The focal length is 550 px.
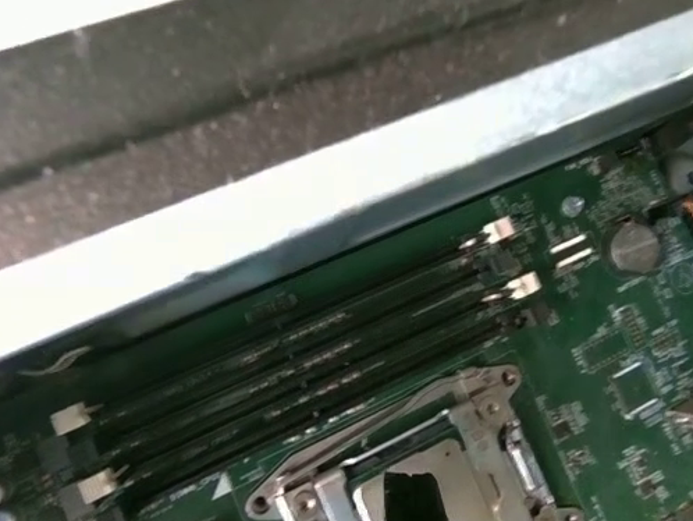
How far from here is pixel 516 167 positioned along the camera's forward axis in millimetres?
186

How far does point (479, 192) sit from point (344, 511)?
0.12m

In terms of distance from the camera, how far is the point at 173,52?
0.04 m

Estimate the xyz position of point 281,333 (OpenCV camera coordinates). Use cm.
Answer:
(-2.1, 2.4, 18.3)

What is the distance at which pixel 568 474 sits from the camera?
19.1 cm

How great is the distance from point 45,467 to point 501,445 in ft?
0.47

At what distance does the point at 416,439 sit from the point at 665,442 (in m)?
0.10

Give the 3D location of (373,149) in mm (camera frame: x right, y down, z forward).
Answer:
(2, -8, 41)

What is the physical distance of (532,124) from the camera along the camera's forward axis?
0.144ft

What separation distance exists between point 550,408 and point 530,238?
0.06m

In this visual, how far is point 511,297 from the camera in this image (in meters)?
0.18

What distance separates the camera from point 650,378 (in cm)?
20.1

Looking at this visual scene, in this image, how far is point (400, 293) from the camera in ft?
0.62

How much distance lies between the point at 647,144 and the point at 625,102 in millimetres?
195

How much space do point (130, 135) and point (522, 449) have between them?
0.587 feet

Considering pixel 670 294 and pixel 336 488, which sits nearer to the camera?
pixel 336 488

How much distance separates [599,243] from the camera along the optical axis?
20.5cm

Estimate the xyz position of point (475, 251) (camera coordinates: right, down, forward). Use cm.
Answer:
(4.6, -0.3, 19.2)

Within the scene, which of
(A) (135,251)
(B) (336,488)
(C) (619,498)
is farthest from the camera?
(C) (619,498)

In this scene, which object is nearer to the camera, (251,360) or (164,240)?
(164,240)

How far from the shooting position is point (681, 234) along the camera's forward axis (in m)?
0.21

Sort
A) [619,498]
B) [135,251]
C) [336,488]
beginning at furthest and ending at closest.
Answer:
[619,498], [336,488], [135,251]

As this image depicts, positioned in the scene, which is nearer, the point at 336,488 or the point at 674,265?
the point at 336,488
